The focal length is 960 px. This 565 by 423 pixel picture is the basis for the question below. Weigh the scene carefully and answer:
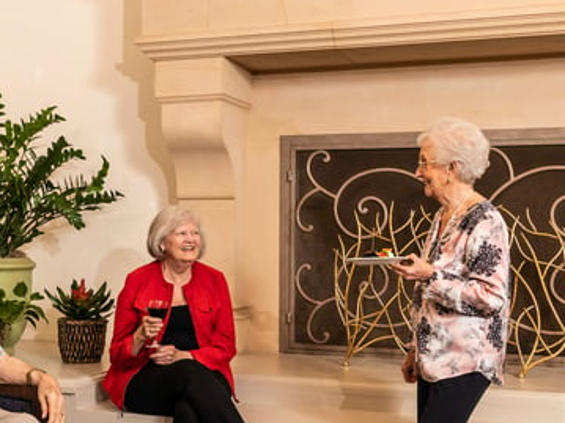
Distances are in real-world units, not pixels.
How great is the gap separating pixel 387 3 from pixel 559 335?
4.99ft

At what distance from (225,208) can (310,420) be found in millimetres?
1253

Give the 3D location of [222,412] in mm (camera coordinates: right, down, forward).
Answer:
(-192, 645, 3027)

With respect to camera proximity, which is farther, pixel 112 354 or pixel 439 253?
pixel 112 354

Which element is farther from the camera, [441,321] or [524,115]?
[524,115]

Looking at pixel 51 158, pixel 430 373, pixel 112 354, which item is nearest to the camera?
pixel 430 373

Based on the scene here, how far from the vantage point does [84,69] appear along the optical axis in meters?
4.67

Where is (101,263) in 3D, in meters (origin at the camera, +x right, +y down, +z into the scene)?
(-0.88, 0.25, 4.61)

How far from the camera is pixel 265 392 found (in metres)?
3.72

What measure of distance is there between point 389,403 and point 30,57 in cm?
252

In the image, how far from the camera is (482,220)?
8.75ft

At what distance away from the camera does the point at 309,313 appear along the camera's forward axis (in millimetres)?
4344

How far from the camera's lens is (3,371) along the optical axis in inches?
109

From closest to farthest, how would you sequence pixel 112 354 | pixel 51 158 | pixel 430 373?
pixel 430 373
pixel 112 354
pixel 51 158

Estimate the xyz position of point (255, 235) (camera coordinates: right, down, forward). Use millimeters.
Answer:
(-125, 111, 4434)

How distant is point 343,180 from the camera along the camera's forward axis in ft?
14.2

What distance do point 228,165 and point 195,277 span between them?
1005 mm

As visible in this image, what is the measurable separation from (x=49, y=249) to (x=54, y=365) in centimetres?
97

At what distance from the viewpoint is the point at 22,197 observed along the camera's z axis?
3.97m

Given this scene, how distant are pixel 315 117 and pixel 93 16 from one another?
47.8 inches

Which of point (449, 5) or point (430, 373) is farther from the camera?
point (449, 5)

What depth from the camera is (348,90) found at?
4.32 meters

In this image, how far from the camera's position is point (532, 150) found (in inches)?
160
